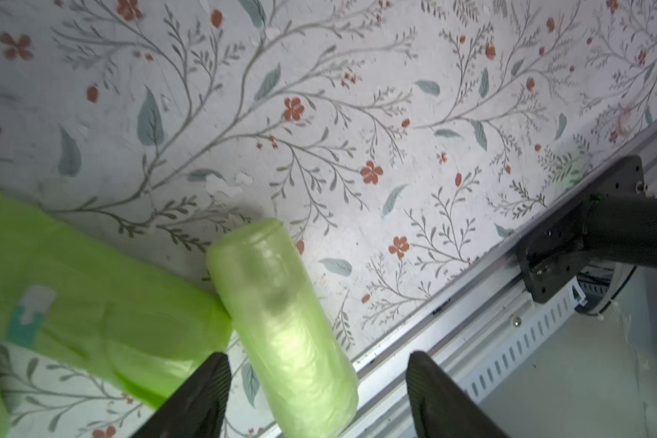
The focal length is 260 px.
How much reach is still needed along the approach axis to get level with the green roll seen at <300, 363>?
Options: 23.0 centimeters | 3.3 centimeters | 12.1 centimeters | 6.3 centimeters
3.3 centimeters
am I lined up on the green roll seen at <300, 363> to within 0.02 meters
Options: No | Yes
No
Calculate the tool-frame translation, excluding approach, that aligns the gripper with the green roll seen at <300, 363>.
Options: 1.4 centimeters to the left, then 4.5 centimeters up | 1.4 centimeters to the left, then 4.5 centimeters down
1.4 centimeters to the left, then 4.5 centimeters down
